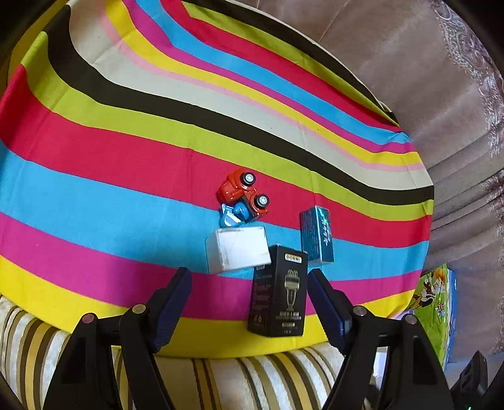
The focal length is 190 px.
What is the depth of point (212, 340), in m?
0.149
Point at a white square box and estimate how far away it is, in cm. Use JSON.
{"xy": [238, 249], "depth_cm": 14.9}
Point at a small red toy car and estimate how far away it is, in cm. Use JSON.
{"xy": [243, 192], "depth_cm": 18.3}
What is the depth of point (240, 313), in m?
0.170
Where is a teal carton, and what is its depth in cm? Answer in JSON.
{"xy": [317, 235], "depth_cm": 21.3}
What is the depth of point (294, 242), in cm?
23.0
